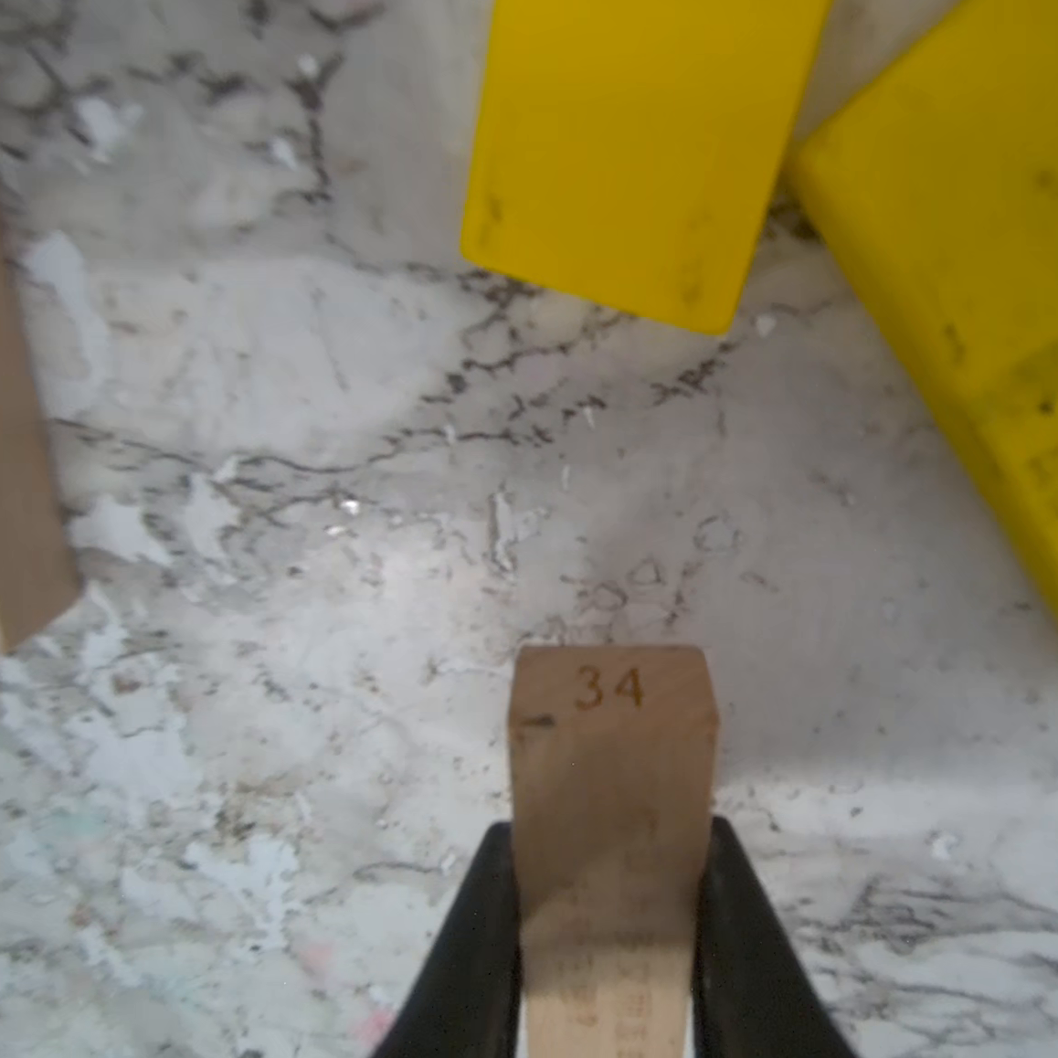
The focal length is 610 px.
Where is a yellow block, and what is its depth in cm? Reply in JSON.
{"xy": [645, 74], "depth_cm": 5.8}
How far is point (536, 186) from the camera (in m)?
0.06
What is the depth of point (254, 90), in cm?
7.3
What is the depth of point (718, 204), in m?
0.06
